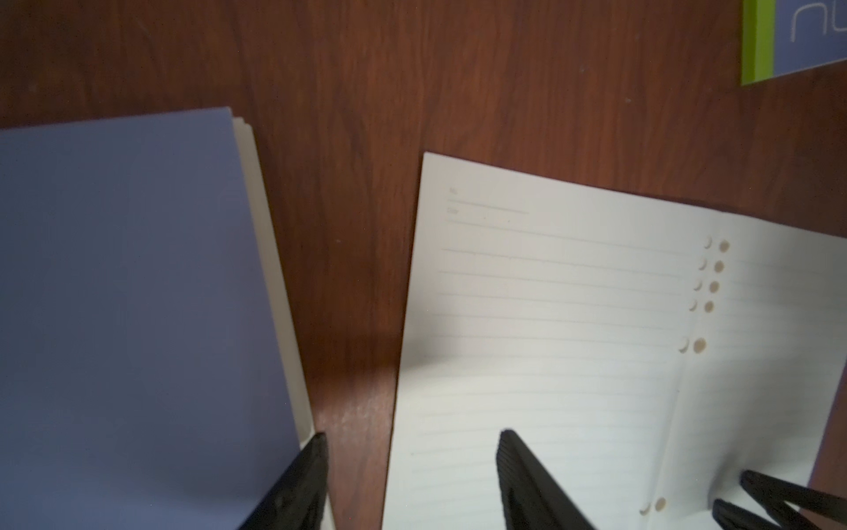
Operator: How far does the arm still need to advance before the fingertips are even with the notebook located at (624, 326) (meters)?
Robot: 0.053 meters
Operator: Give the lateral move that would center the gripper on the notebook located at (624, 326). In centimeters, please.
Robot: 9.9 centimeters to the right
